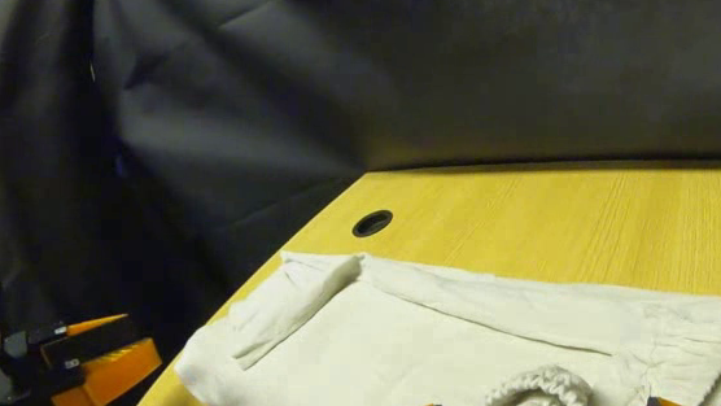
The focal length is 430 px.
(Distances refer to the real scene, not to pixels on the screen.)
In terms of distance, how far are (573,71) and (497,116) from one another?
114 mm

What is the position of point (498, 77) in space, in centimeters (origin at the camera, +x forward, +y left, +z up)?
(41.3, -13.8, 15.6)

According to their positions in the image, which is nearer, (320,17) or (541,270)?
(541,270)

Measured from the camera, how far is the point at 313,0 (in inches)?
18.68

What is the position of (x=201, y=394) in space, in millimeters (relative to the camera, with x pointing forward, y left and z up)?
(353, 178, -195)

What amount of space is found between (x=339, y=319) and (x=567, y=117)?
328 mm

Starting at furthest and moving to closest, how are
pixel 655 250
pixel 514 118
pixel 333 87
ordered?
pixel 333 87, pixel 514 118, pixel 655 250

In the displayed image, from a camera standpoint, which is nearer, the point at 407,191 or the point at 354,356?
the point at 354,356

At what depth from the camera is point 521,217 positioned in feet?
1.33

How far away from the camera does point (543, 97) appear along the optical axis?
1.297 ft

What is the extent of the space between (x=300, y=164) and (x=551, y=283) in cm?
55.7

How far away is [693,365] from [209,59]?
2.641 feet

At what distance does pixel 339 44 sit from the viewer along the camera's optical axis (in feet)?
1.68

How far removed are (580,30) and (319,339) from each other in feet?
1.31

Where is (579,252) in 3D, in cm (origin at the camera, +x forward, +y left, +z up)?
(31.5, -18.4, -4.7)

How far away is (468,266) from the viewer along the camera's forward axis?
1.224 feet

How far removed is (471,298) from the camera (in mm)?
312

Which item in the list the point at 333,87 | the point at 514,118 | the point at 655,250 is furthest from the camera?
the point at 333,87

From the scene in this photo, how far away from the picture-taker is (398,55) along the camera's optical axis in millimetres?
470

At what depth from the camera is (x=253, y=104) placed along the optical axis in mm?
711

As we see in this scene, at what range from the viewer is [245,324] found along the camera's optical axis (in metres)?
0.43

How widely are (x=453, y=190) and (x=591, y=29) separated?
28.8 cm
